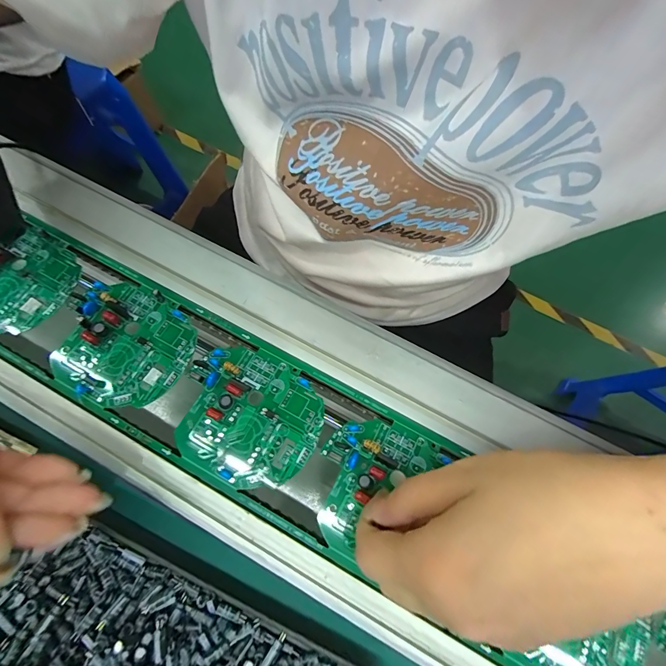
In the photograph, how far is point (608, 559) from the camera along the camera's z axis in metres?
0.123

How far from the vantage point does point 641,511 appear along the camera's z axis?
123 mm

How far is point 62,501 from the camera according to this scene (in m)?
0.135

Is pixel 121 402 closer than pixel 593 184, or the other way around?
pixel 593 184

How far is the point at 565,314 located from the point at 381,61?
1.178 m

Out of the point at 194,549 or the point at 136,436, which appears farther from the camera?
the point at 136,436

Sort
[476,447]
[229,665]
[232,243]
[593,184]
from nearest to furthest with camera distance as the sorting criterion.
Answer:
[229,665], [593,184], [476,447], [232,243]

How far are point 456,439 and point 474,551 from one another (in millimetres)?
100

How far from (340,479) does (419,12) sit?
9.90 inches

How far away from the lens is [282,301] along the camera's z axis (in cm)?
25.8

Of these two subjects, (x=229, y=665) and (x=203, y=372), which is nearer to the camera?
(x=229, y=665)

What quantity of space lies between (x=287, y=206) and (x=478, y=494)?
245mm

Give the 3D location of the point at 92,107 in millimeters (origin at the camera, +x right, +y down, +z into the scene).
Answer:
(-503, -471, 750)

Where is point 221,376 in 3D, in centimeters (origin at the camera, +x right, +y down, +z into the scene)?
(-7.6, 3.0, 24.6)

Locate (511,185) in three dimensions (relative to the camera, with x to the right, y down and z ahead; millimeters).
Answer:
(102, -84, 206)

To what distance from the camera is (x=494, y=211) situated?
225 mm

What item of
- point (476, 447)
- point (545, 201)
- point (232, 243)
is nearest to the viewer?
point (545, 201)

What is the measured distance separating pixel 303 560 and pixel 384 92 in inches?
10.48

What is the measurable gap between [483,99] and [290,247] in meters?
0.204

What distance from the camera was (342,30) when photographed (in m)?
0.181

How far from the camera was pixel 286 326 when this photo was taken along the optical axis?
0.252m

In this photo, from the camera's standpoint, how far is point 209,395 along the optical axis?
24.2 cm

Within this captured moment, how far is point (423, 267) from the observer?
0.925ft
